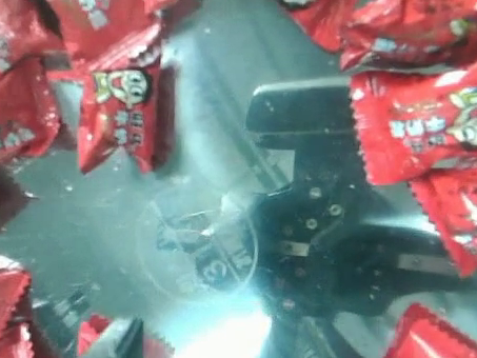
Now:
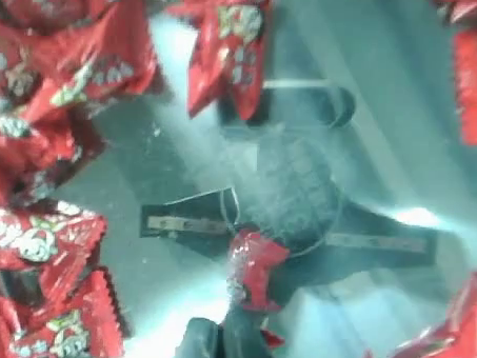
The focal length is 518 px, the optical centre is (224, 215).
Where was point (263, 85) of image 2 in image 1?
[166, 137]
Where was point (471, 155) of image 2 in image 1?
[378, 197]
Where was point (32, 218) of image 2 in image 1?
out of view
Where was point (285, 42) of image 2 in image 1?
[183, 94]
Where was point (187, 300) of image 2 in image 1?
hidden
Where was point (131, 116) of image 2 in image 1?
[43, 172]
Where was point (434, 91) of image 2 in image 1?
[334, 134]
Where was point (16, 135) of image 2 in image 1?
out of view
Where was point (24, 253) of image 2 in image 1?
out of view
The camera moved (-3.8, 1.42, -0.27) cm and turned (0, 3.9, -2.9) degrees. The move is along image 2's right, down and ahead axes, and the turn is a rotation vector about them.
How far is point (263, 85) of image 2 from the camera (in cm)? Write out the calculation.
In image 1: (166, 137)
Lens distortion: small
With the camera's turn undone = (166, 137) rotated by (0, -3.9, 2.9) degrees = (134, 132)
Disparity in x = 134 − 263 = -129 px
Pixels from centre = 134 − 224 = -90 px
Depth = (focal length × move right − pixels from centre × move ahead) ÷ disparity = (518 × (-3.8) − (-90) × (-0.27)) ÷ (-129) = (-1968.4 − 24.3) ÷ (-129) = -1992.7 ÷ (-129) = 15.4 cm
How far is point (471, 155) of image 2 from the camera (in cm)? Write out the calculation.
In image 1: (378, 197)
Lens distortion: small
With the camera's turn undone = (378, 197) rotated by (0, -3.9, 2.9) degrees = (341, 204)
Disparity in x = 341 − 471 = -130 px
Pixels from centre = 341 − 224 = 117 px
Depth = (focal length × move right − pixels from centre × move ahead) ÷ disparity = (518 × (-3.8) − 117 × (-0.27)) ÷ (-130) = (-1968.4 − (-31.59)) ÷ (-130) = -1936.81 ÷ (-130) = 14.9 cm
